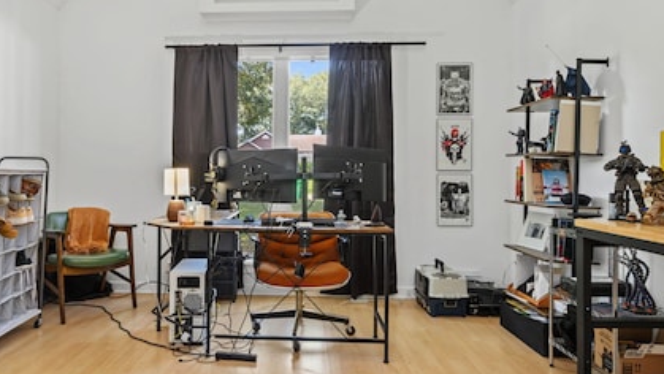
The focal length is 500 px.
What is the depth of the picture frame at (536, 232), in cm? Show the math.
Opposite edges: (543, 208), (531, 249)
Physical size ≈ 30.2 cm
Size in the image = √((543 − 531)² + (249 − 208)²) = 43 px
Depth = focal length × physical size / size in the image = 500 × 30.2 / 43 = 351.2 cm
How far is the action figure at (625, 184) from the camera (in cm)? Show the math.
Opposite edges: (622, 141), (641, 216)
Physical size ≈ 36.7 cm
Size in the image = √((641 − 622)² + (216 − 141)²) = 77 px
Depth = focal length × physical size / size in the image = 500 × 36.7 / 77 = 238.3 cm
